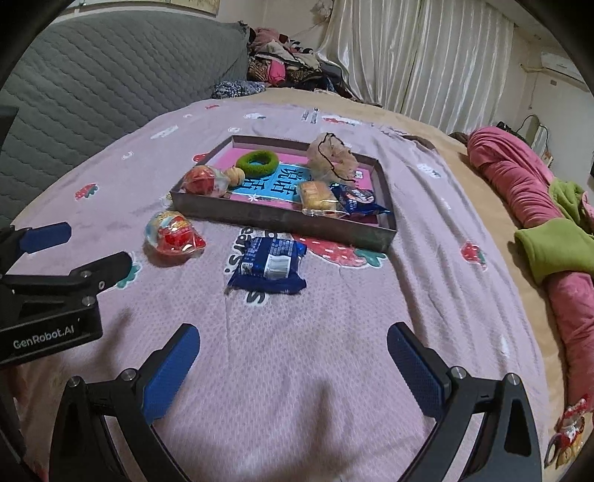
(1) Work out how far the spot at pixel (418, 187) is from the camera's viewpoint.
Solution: Roughly 40.1cm
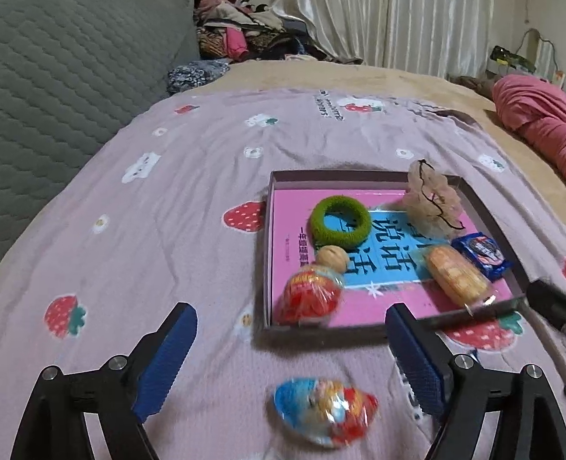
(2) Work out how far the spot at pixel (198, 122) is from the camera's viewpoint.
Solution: Roughly 55.8cm
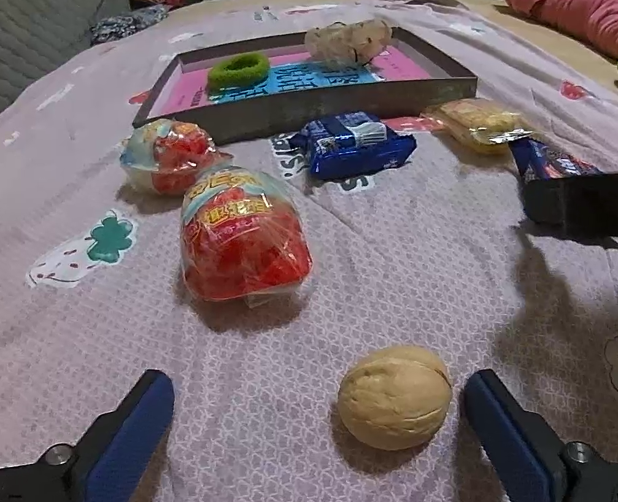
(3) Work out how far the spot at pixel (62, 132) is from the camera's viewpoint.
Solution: Roughly 35.7cm
